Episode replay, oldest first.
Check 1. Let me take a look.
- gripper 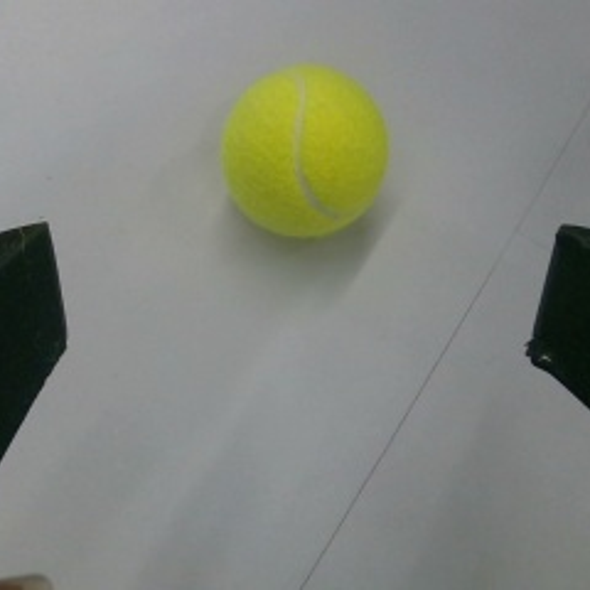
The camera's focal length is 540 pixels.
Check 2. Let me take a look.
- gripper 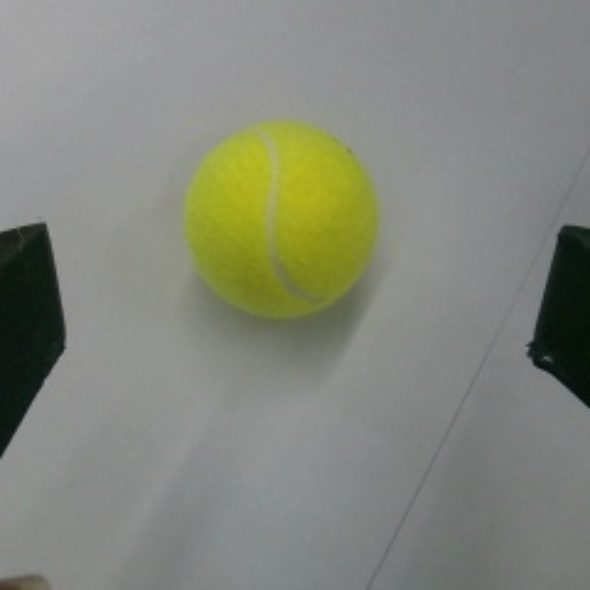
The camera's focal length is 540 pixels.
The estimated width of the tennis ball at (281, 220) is 61 millimetres.
